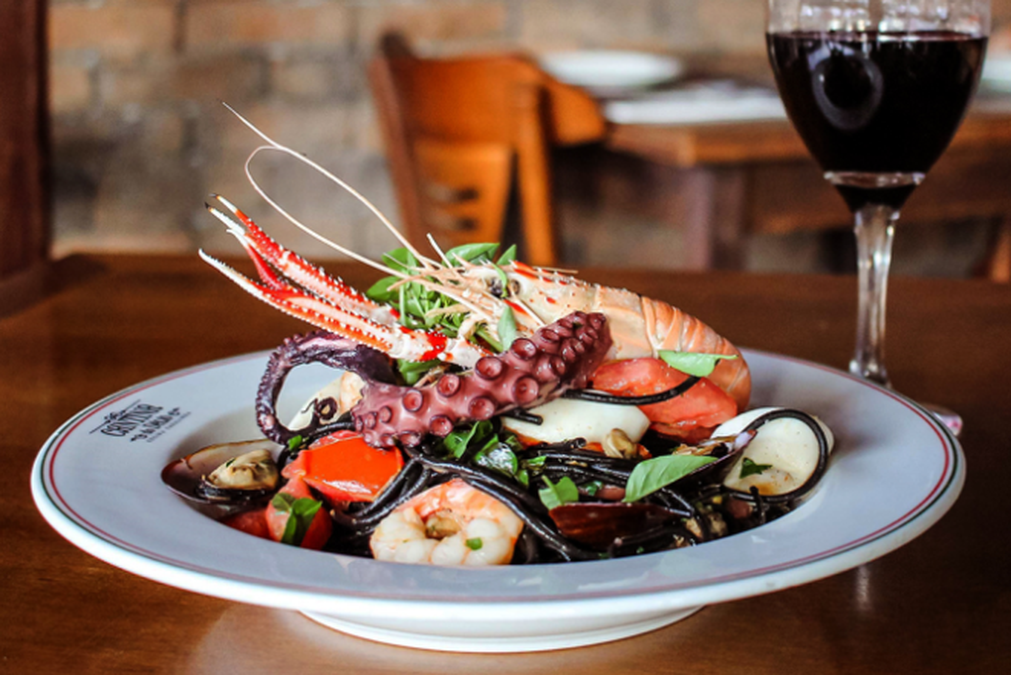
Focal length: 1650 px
Question: What's the span of the seafood pasta dish @ (493, 414) along its longest direction?
Answer: 21.2 cm.

Question: Between the seafood pasta dish @ (493, 414) and the shrimp @ (448, 528), what's the distance?
Answer: It comes to 3.9 cm.

